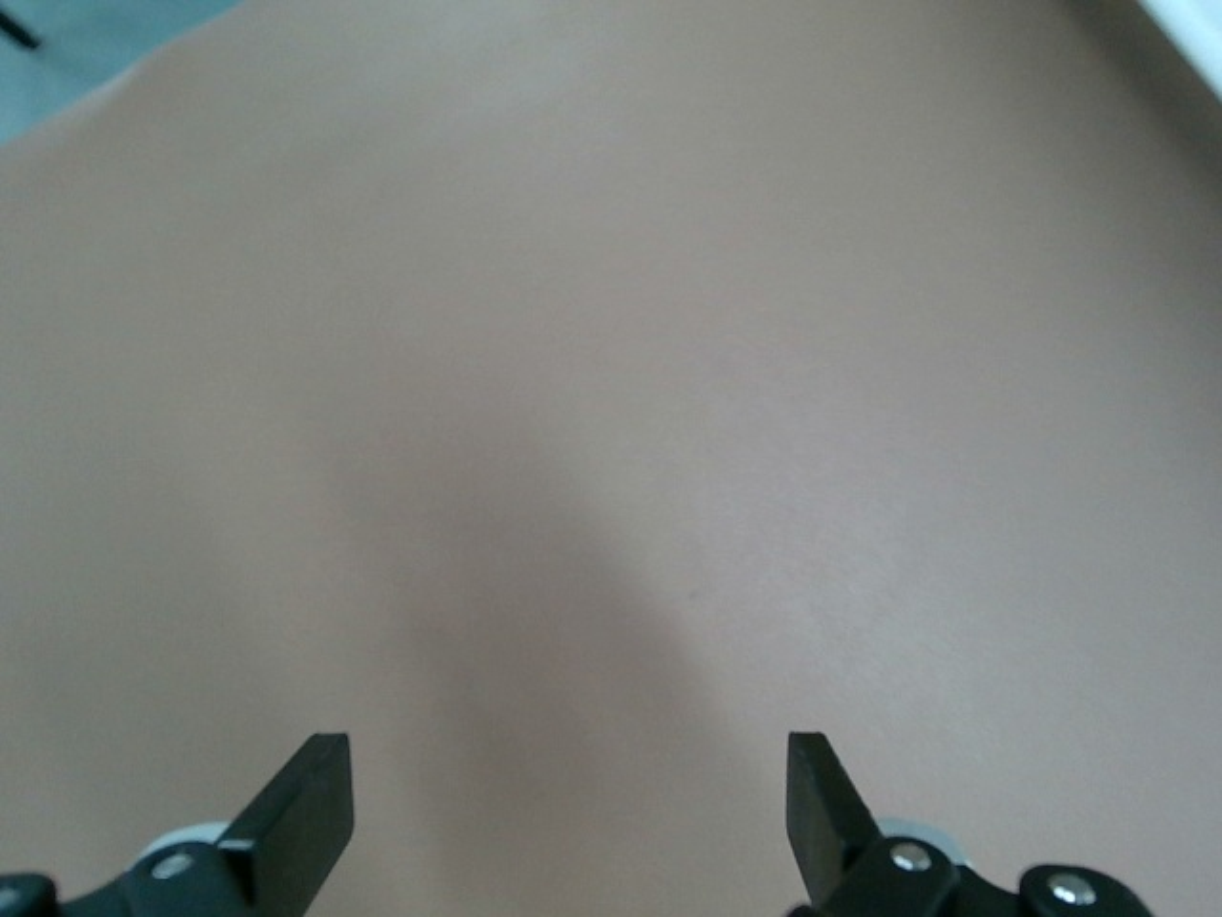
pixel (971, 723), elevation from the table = 0.0 centimeters.
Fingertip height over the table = 20.4 centimeters.
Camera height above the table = 37.3 centimeters.
